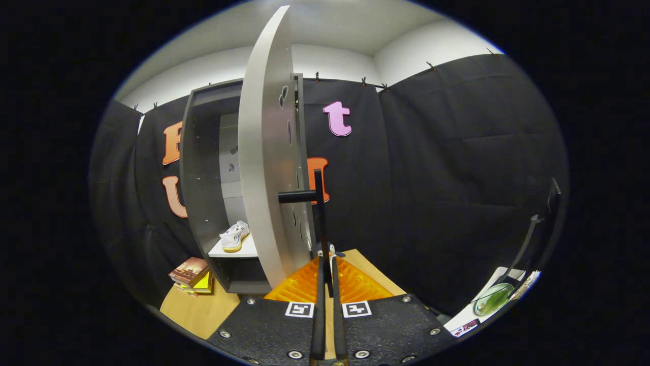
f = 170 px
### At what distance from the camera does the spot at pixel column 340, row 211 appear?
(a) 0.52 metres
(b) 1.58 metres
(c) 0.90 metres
(c) 0.90 metres

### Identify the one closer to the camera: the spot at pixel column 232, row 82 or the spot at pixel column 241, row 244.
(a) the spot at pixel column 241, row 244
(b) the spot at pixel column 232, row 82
(b) the spot at pixel column 232, row 82

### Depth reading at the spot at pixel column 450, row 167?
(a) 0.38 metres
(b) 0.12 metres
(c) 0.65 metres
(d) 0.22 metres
(c) 0.65 metres

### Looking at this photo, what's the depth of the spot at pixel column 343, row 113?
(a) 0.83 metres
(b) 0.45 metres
(a) 0.83 metres

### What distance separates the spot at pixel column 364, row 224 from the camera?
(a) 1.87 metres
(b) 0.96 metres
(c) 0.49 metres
(b) 0.96 metres

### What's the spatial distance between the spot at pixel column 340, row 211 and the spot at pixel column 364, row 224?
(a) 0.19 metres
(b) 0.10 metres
(a) 0.19 metres

